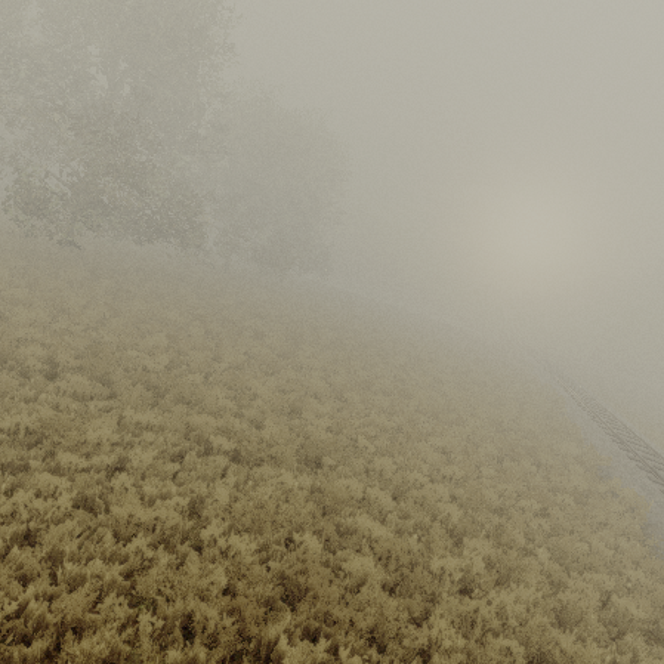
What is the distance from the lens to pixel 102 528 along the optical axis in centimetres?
743

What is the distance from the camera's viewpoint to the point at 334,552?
8702 mm

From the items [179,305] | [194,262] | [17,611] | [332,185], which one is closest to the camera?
[17,611]

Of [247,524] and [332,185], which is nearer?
[247,524]

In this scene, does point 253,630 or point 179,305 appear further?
point 179,305

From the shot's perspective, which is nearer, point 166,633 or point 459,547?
point 166,633

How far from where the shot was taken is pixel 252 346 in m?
19.7

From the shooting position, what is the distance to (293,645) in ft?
20.7

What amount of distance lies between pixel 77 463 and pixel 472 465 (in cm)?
1000

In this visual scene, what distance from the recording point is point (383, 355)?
2727cm

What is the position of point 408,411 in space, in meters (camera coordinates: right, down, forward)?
(2.86, 2.85, 17.19)

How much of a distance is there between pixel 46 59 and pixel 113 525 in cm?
2734

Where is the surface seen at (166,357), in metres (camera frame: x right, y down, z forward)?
(-4.69, 0.67, 14.31)

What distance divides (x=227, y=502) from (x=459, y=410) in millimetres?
13631

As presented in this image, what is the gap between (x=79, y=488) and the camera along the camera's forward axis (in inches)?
317

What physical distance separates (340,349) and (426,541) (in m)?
15.6

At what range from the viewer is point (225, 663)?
6.11m

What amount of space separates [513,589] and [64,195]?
25.6 metres

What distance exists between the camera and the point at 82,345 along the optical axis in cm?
1422

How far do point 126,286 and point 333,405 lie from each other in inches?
528

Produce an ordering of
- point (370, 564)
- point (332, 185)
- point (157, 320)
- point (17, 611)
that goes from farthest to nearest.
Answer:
point (332, 185) → point (157, 320) → point (370, 564) → point (17, 611)
